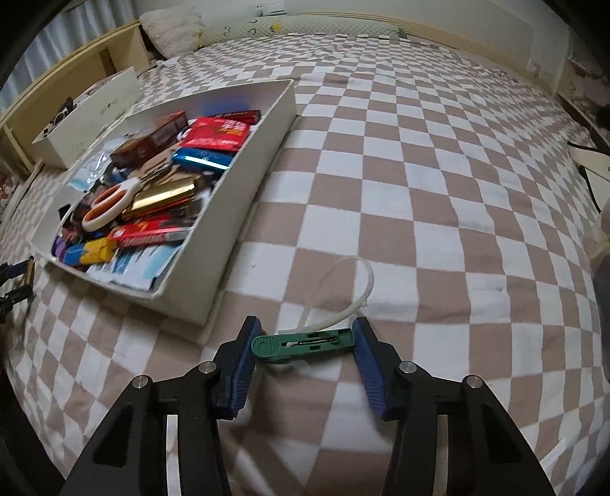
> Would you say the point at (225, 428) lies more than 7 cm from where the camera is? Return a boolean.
True
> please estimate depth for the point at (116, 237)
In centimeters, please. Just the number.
12.5
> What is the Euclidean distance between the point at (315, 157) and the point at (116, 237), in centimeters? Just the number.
18.0
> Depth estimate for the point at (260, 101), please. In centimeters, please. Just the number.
23.9
